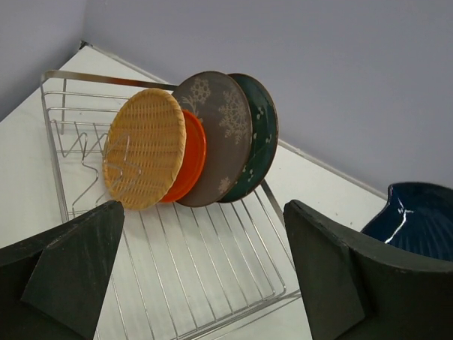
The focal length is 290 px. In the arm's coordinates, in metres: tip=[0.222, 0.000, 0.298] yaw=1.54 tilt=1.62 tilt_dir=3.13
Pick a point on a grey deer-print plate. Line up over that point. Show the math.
Grey deer-print plate: pixel (208, 94)
Spot straight below the gripper: (103, 334)
Offset right in the picture ≈ 0.057 m
Offset up in the picture ≈ 0.312 m
Picture right, in the arm's axes = (cos(yaw), sin(yaw)) = (cos(1.54), sin(1.54)) = (0.031, 1.000)
Picture up, in the arm's axes = (-sin(yaw), cos(yaw)) = (-1.000, 0.031)
Move = offset right · picture right + offset up · picture up = 0.057 · (0.031, 1.000) + 0.312 · (-1.000, 0.031) = (-0.310, 0.067) m
New position = tip + move = (0.222, 0.000) + (-0.310, 0.067) = (-0.088, 0.067) m
Length of the move = √((-0.310)² + 0.067²) = 0.317 m
Lined up to begin with (within 0.02 m)? 0.317 ≥ 0.02, so no
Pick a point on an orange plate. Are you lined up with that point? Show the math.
Orange plate: pixel (195, 150)
Spot straight below the gripper: (103, 334)
Offset right in the picture ≈ 0.056 m
Offset up in the picture ≈ 0.223 m
Picture right, in the arm's axes = (cos(yaw), sin(yaw)) = (cos(1.54), sin(1.54)) = (0.031, 1.000)
Picture up, in the arm's axes = (-sin(yaw), cos(yaw)) = (-1.000, 0.031)
Move = offset right · picture right + offset up · picture up = 0.056 · (0.031, 1.000) + 0.223 · (-1.000, 0.031) = (-0.221, 0.063) m
New position = tip + move = (0.222, 0.000) + (-0.221, 0.063) = (0.001, 0.063) m
Length of the move = √((-0.221)² + 0.063²) = 0.230 m
Lined up (within 0.02 m)? 0.230 ≥ 0.02, so no
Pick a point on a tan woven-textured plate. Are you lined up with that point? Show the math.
Tan woven-textured plate: pixel (147, 134)
Spot straight below the gripper: (103, 334)
Offset right in the picture ≈ -0.014 m (as if seen from straight overhead; perspective puts the point's pixel right of the landing spot)
Offset up in the picture ≈ 0.237 m
Picture right, in the arm's axes = (cos(yaw), sin(yaw)) = (cos(1.54), sin(1.54)) = (0.031, 1.000)
Picture up, in the arm's axes = (-sin(yaw), cos(yaw)) = (-1.000, 0.031)
Move = offset right · picture right + offset up · picture up = -0.014 · (0.031, 1.000) + 0.237 · (-1.000, 0.031) = (-0.237, -0.007) m
New position = tip + move = (0.222, 0.000) + (-0.237, -0.007) = (-0.015, -0.007) m
Length of the move = √((-0.237)² + (-0.007)²) = 0.237 m
Lined up (within 0.02 m)? 0.237 ≥ 0.02, so no
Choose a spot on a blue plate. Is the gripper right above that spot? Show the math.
Blue plate: pixel (413, 223)
Spot straight below the gripper: (103, 334)
Offset right in the picture ≈ 0.318 m
Offset up in the picture ≈ 0.111 m
Picture right, in the arm's axes = (cos(yaw), sin(yaw)) = (cos(1.54), sin(1.54)) = (0.031, 1.000)
Picture up, in the arm's axes = (-sin(yaw), cos(yaw)) = (-1.000, 0.031)
Move = offset right · picture right + offset up · picture up = 0.318 · (0.031, 1.000) + 0.111 · (-1.000, 0.031) = (-0.101, 0.321) m
New position = tip + move = (0.222, 0.000) + (-0.101, 0.321) = (0.121, 0.321) m
Length of the move = √((-0.101)² + 0.321²) = 0.337 m
Lined up (within 0.02 m)? 0.337 ≥ 0.02, so no
